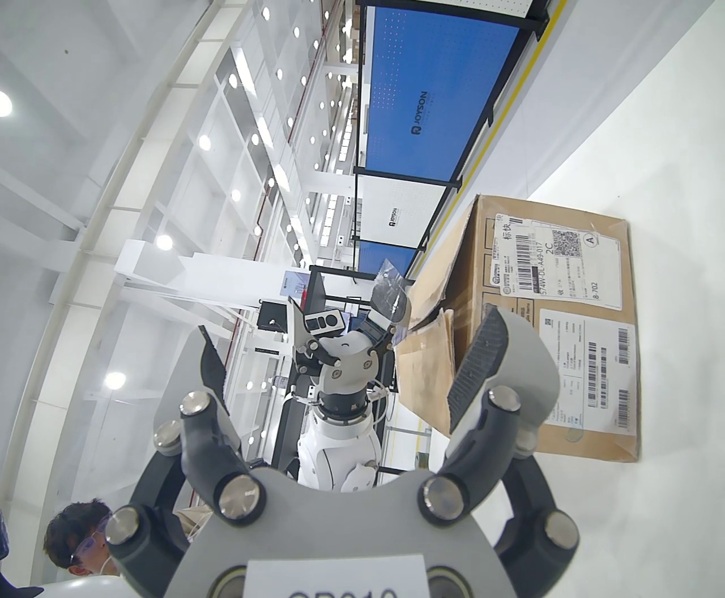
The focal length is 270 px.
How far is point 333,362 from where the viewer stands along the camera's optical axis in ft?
0.92

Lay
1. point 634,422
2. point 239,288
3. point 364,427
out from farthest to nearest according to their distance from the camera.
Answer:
point 239,288 → point 364,427 → point 634,422

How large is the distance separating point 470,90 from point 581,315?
8.443 ft

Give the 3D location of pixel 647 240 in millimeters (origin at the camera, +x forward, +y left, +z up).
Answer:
(246, -277, 52)

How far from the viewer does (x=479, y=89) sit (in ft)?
6.85

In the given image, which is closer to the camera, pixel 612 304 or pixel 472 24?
pixel 612 304

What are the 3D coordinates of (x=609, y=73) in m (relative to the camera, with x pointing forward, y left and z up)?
(1.057, -1.081, 0.954)

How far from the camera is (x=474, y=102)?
2.19 metres

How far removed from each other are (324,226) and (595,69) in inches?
238.86

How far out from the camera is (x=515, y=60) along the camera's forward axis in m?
1.85

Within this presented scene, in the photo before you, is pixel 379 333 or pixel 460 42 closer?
pixel 379 333

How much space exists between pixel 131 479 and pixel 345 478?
5543 mm

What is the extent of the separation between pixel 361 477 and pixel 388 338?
180mm

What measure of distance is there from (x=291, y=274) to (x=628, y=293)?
170.83 inches

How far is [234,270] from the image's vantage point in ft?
14.63

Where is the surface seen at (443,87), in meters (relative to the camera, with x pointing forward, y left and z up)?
(2.108, -0.676, 1.644)

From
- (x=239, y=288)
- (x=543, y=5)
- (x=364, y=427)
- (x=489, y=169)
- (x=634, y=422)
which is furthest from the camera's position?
(x=239, y=288)

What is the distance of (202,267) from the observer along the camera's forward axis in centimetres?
447.1

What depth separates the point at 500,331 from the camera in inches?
3.22

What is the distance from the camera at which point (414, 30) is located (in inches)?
69.48

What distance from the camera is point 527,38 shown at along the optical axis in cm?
170.2

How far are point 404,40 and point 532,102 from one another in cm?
97.4
